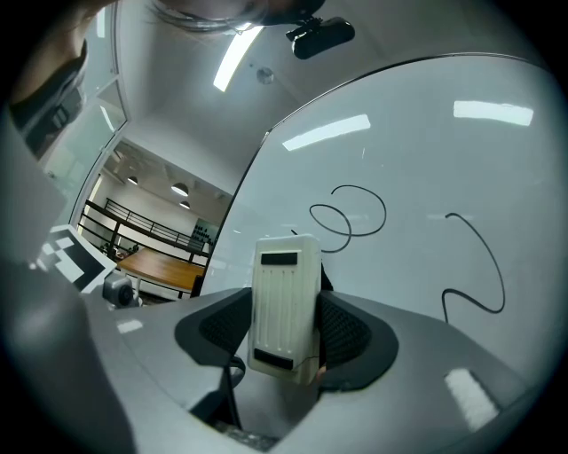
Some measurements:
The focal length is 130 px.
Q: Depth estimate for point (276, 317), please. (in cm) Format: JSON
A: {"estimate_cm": 8.3}
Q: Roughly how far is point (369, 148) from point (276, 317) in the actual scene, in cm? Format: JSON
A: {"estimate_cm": 19.3}
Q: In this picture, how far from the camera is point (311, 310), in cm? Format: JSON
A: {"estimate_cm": 7.9}
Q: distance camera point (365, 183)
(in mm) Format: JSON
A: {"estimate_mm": 120}
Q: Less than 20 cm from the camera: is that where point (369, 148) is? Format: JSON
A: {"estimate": true}
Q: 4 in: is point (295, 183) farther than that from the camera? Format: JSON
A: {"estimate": true}
